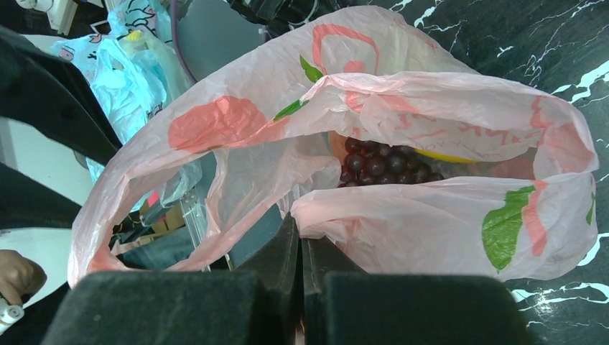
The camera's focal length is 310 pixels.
Prompt: Given 0.4 metres, is the spot at pixel column 134, row 66 nearer the camera than that?
Response: no

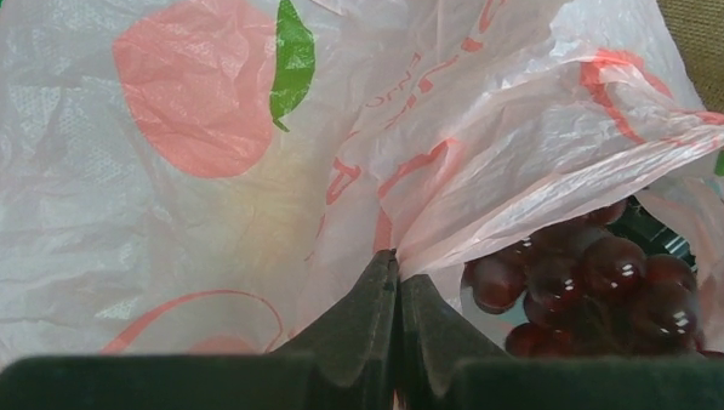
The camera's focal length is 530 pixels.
Prompt: Given 0.13 metres, is the spot at pixel column 103, row 70 nearer the camera than that?
Response: no

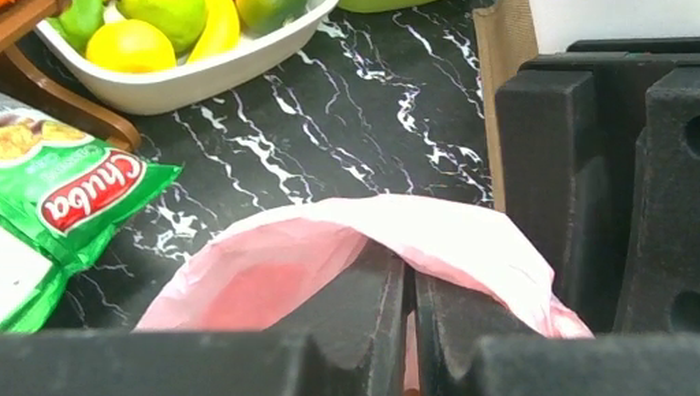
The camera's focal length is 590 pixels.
Prompt: Given 0.72 metres, is the spot at pixel column 44, row 223 nearer the camera than that?
Response: yes

